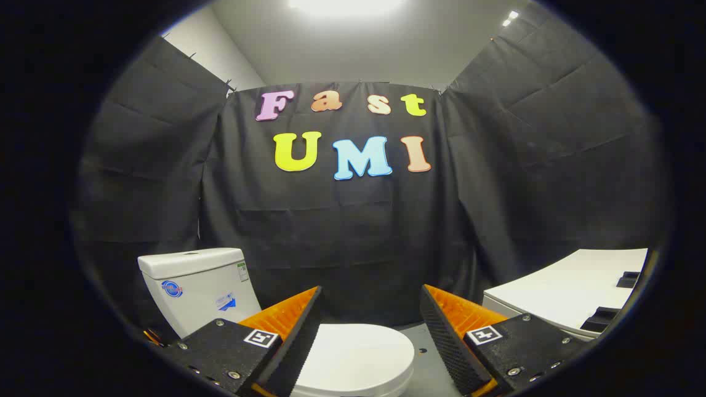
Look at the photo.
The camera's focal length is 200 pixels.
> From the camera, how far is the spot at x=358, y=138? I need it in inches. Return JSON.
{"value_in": 51.6}
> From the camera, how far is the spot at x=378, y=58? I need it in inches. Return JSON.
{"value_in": 82.0}
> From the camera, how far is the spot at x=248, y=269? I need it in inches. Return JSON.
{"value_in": 40.4}
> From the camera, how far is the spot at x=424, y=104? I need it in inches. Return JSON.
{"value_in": 57.3}
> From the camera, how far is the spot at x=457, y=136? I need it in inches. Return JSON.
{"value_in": 45.1}
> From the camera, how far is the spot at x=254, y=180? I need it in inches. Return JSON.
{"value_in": 45.0}
